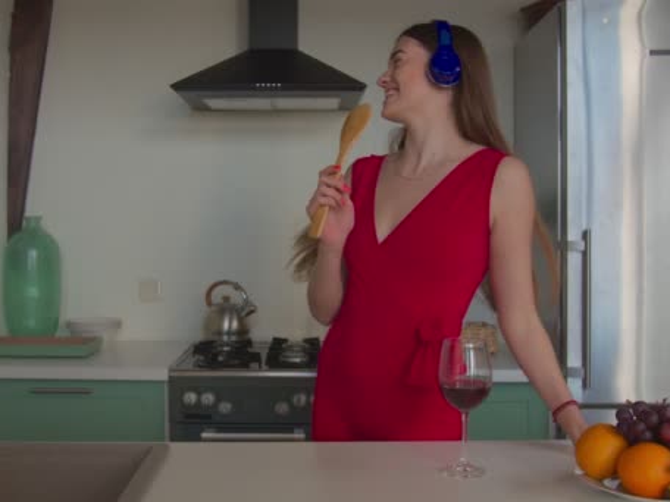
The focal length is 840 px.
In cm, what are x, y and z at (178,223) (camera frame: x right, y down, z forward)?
(-59, -10, 315)

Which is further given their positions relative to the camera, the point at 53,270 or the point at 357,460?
the point at 53,270

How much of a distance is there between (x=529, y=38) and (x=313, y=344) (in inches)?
51.1

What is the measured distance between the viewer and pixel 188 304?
10.4 ft

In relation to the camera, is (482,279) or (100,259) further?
(100,259)

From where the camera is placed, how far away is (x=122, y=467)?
1.27 meters

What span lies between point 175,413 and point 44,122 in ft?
4.19

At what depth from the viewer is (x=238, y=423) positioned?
2576mm

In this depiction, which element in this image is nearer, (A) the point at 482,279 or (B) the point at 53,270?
(A) the point at 482,279

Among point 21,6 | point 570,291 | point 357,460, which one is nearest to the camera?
point 357,460

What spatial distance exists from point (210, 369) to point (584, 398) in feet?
3.78

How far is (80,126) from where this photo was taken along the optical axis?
3.13m

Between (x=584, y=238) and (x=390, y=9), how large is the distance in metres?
1.17

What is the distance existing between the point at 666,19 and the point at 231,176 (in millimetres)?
1575

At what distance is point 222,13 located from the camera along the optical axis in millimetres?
3119

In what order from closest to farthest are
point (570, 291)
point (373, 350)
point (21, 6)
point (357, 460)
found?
point (357, 460)
point (373, 350)
point (570, 291)
point (21, 6)

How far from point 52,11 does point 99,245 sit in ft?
2.93

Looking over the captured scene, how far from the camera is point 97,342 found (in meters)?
2.81

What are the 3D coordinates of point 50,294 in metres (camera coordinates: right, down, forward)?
(-1.03, 0.16, 3.00)

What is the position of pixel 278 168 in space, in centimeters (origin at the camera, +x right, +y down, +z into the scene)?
(-21, -31, 315)

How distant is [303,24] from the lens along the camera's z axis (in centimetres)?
313

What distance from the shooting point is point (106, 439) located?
2552 millimetres

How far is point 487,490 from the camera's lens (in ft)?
3.68
